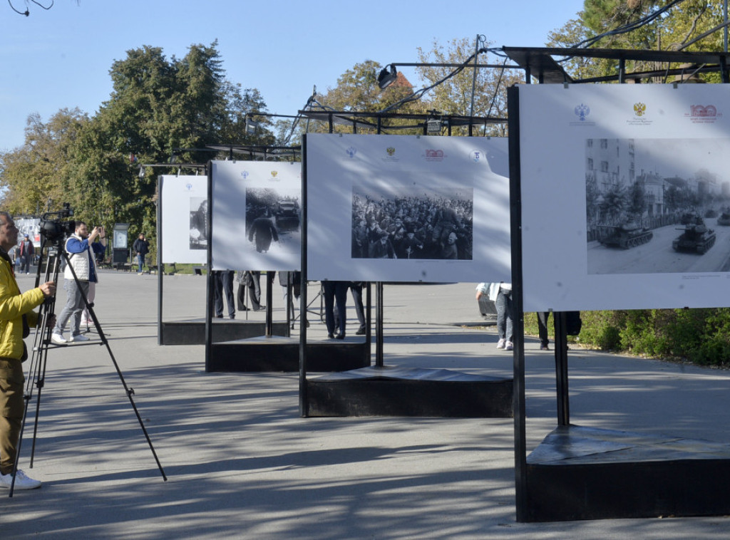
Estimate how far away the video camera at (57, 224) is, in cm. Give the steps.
Opposite edges: (63, 203), (63, 241)
Physical size ≈ 27.2 cm
Size in pixels = 241 - 203 = 38 px
Focal length ≈ 900 px
Distance = focal length × physical size / size in pixels = 900 × 27.2 / 38 = 644.2 cm
